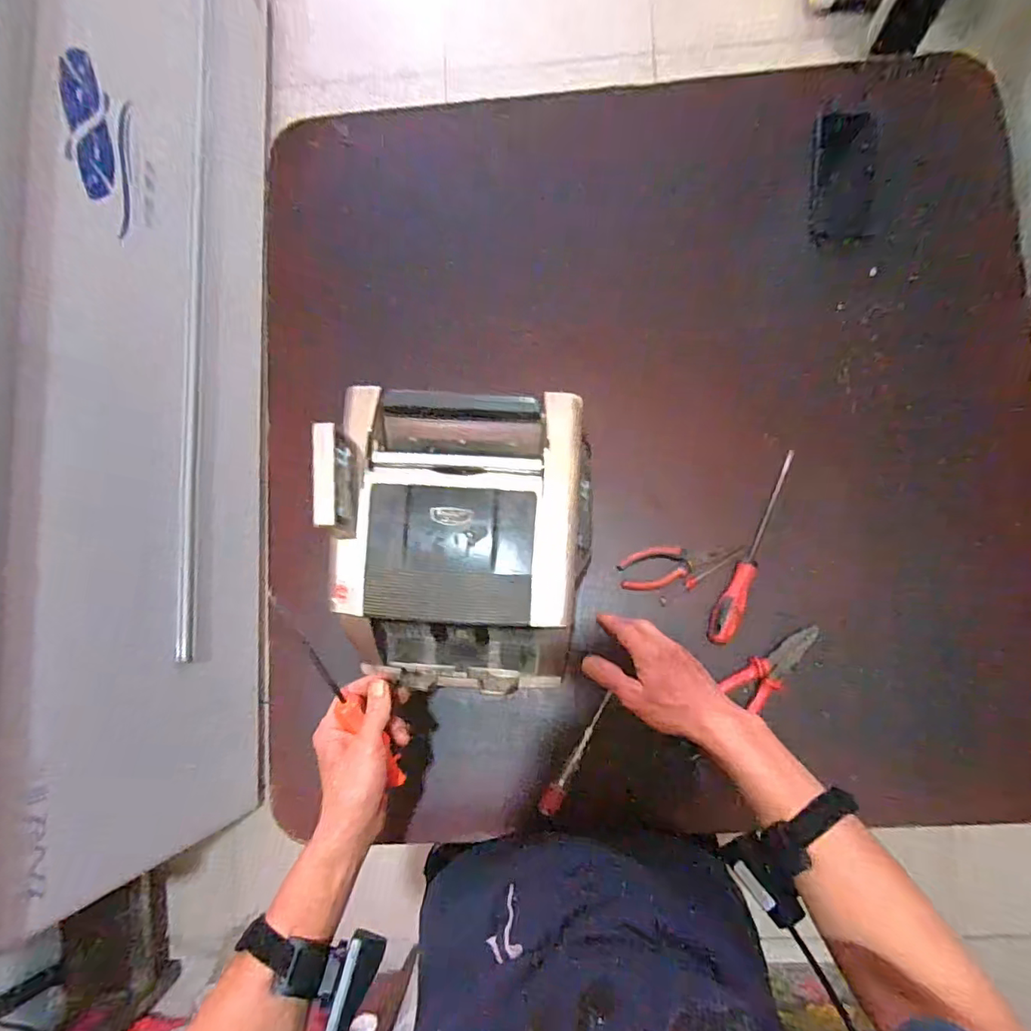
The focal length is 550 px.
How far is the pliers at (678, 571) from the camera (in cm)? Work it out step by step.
Edges: (615, 566), (737, 560)
Real span across the view ~ 15.0 cm
Span in the image = sqrt((737 - 615)**2 + (566 - 560)**2) = 122 px
Distance from the camera = focal length * real span / span in the image = 550 * 15.0 / 122 = 67.6 cm
